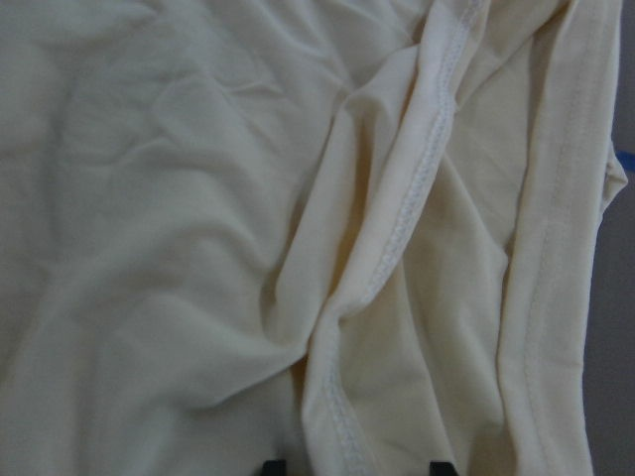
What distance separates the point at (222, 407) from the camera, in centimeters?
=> 15 centimeters.
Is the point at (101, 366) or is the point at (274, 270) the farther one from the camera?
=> The point at (274, 270).
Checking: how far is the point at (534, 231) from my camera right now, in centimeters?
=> 20 centimeters.
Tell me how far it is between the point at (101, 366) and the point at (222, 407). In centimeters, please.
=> 4 centimeters.
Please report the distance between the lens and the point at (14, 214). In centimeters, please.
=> 16 centimeters.
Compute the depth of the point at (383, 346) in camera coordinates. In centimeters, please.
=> 17 centimeters.
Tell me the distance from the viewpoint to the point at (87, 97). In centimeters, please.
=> 18 centimeters.
